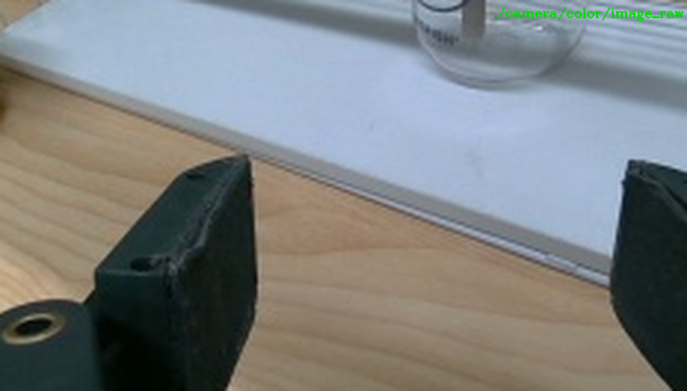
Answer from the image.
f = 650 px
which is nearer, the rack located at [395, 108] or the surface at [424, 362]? surface at [424, 362]
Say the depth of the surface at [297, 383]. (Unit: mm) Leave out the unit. 201
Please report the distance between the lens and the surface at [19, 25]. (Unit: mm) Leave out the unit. 378
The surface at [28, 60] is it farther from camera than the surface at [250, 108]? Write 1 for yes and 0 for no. 1
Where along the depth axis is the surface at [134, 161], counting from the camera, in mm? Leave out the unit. 294
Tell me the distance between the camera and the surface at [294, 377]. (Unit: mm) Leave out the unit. 203
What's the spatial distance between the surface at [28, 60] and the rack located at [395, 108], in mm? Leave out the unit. 207
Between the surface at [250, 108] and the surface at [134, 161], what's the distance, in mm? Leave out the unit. 59
